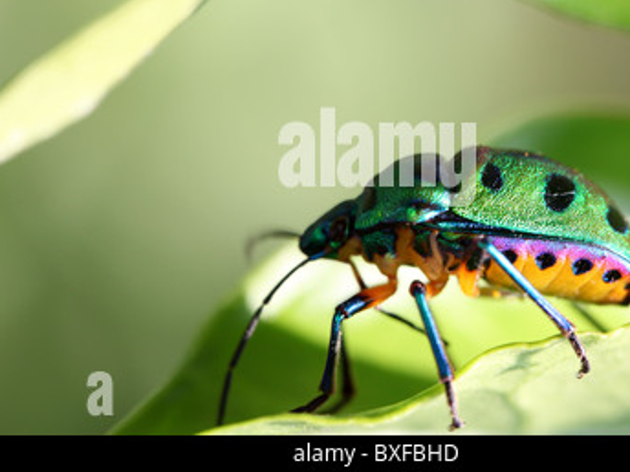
**The jewel beetle near (x=475, y=249), length end to end? [m]**
0.018 m

